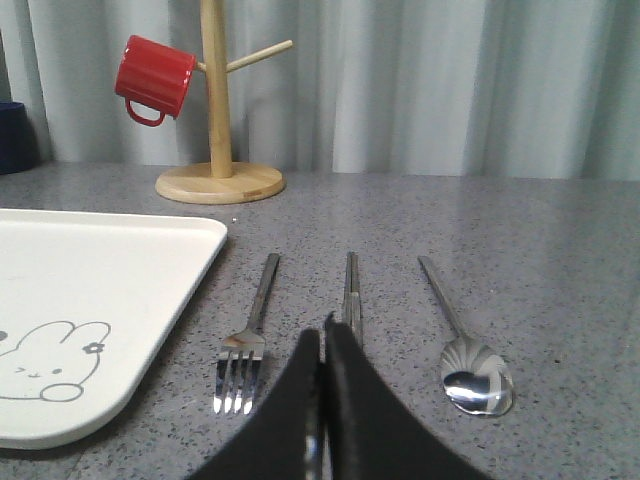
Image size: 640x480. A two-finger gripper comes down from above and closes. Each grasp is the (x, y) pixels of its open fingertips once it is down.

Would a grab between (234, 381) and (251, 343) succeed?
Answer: No

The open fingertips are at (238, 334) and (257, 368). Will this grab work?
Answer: No

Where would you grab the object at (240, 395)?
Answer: [[200, 367], [282, 370]]

